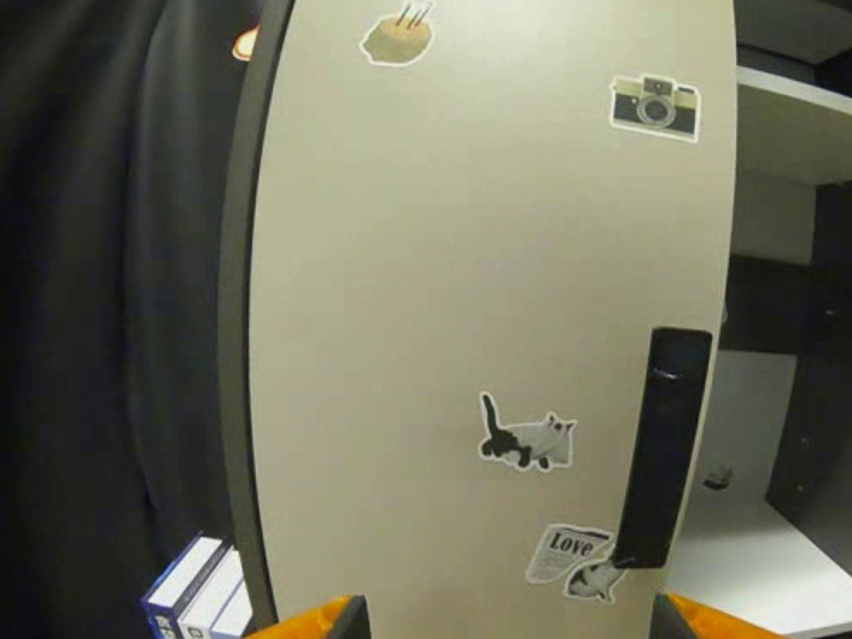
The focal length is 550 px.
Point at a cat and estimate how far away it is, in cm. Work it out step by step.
Pixel: (529, 444)
Opposite edges: (486, 426), (571, 450)
Size in pixels = sqrt((571 - 486)**2 + (450 - 426)**2) = 88 px
Physical size ~ 4.6 cm
Distance = focal length * physical size / size in pixels = 550 * 4.6 / 88 = 28.8 cm
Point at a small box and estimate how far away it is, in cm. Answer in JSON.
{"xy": [184, 577], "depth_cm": 41.1}
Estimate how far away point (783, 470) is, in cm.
58.1
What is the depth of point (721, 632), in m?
0.112
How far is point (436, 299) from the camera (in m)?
0.259
